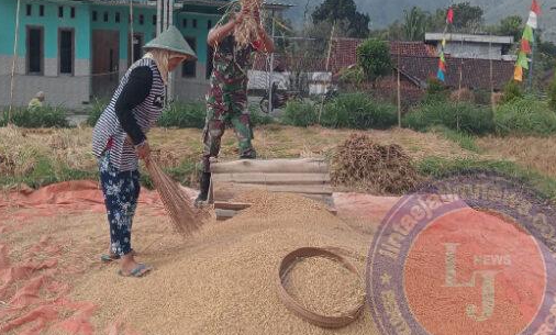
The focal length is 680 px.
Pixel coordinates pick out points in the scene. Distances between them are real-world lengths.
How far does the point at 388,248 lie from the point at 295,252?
54cm

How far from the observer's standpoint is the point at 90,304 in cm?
322

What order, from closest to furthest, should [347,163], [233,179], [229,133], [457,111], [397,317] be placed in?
1. [397,317]
2. [233,179]
3. [347,163]
4. [229,133]
5. [457,111]

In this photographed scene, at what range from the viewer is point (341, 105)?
36.4 feet

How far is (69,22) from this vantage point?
46.1ft

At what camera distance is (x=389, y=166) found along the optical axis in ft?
21.3

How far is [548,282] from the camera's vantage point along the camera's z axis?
3.67 metres

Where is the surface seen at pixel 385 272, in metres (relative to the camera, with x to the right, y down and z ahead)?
(0.50, 0.49, 3.20)

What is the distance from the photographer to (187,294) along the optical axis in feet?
10.2

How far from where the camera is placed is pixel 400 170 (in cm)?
648

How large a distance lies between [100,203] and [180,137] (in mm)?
3757

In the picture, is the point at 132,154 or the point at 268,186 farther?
the point at 268,186

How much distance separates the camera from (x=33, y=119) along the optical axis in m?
9.72

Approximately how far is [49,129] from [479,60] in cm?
1863

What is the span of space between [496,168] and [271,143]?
2879mm

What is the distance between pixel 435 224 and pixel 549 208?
2.01m

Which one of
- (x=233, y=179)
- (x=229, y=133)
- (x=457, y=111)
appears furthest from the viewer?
(x=457, y=111)

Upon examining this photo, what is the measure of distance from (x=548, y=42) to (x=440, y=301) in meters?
33.4

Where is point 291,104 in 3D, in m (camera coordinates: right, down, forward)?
(0.22, -1.02, 11.17)

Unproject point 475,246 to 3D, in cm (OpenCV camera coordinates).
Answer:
(114, 46, 401)

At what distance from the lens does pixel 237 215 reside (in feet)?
14.2

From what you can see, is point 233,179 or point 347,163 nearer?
point 233,179
